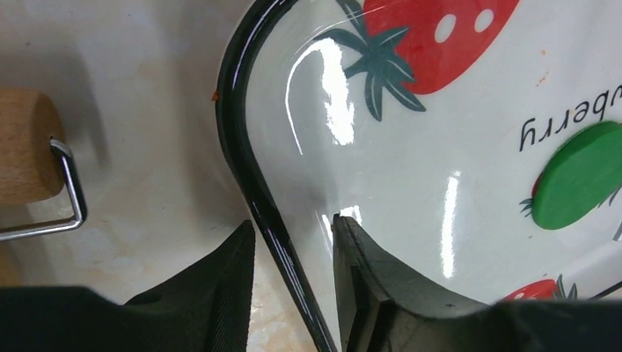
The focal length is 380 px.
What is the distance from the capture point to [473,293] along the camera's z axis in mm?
233

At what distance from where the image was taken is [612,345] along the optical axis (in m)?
0.032

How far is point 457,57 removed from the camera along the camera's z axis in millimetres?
143

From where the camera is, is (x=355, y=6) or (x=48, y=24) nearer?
(x=48, y=24)

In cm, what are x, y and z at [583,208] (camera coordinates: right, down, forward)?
(15.8, 1.9, 22.4)

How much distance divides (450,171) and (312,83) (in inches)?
3.25

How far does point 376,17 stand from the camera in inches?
4.83

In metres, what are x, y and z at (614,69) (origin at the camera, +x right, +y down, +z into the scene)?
(0.141, -0.049, 0.179)

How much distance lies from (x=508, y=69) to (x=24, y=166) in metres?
0.167

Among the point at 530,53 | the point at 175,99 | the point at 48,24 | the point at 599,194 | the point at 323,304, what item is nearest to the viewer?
the point at 48,24

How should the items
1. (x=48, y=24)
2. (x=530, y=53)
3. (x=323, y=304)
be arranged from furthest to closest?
(x=323, y=304), (x=530, y=53), (x=48, y=24)

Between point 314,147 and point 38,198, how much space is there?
85 millimetres

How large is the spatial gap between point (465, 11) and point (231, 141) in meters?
0.093

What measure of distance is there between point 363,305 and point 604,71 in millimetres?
169

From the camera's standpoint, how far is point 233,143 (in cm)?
12.6

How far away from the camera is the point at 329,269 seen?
0.173 metres

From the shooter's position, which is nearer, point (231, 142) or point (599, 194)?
point (231, 142)

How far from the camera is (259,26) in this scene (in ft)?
0.362

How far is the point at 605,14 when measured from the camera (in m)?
0.159

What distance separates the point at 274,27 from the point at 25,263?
112 millimetres

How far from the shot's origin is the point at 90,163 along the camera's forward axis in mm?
114

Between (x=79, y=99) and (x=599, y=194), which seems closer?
(x=79, y=99)

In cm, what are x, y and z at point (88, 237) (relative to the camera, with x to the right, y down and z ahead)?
(-7.6, 2.1, 12.6)
